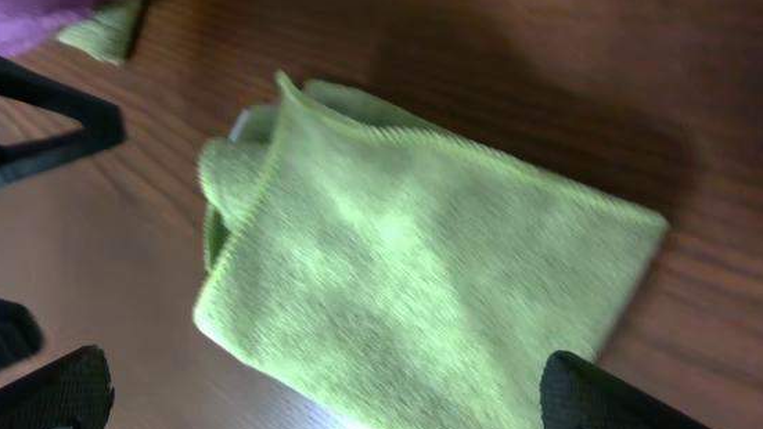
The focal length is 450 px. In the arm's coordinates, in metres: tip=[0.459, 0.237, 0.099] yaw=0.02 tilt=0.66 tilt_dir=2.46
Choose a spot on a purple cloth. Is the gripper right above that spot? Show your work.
Purple cloth: pixel (7, 8)
Where the gripper would land: (424, 317)
Offset right in the image ≈ -0.218 m
Offset up in the image ≈ 0.142 m
Image right, in the arm's axes = (cos(yaw), sin(yaw)) = (cos(0.02), sin(0.02)) = (1.000, 0.020)
Image up, in the arm's axes = (-sin(yaw), cos(yaw)) = (-0.020, 1.000)
Move = offset right × image right + offset up × image up = -0.218 × (1.000, 0.020) + 0.142 × (-0.020, 1.000) = (-0.221, 0.138) m
Goal = tip + move = (0.459, 0.237) + (-0.221, 0.138) = (0.238, 0.375) m
Length of the move = √((-0.221)² + 0.138²) = 0.261 m
Lined up (within 0.02 m)? 0.261 ≥ 0.02, so no
